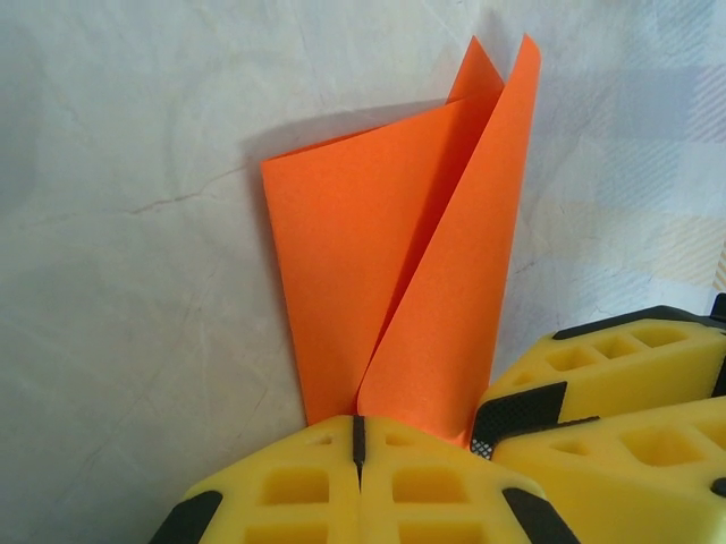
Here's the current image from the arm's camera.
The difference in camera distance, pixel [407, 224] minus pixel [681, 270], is -24.5 centimeters.
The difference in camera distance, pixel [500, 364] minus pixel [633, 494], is 7.1 centimeters.
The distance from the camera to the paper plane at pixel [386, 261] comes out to 8.7 centimeters.
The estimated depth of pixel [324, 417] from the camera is 8.7 centimeters.
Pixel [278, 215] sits 6.9 centimeters from the camera.
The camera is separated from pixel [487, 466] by 6.8 centimeters.
